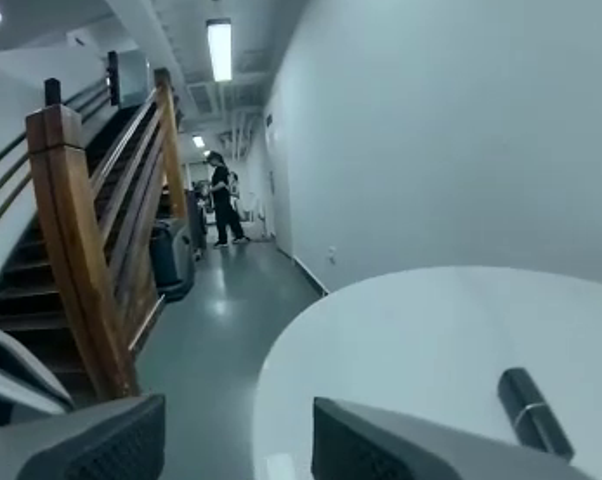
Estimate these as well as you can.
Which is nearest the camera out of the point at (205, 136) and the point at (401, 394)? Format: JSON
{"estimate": "point at (401, 394)"}
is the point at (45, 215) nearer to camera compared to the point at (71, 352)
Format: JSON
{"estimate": true}
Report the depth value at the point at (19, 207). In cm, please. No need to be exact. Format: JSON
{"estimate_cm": 160}
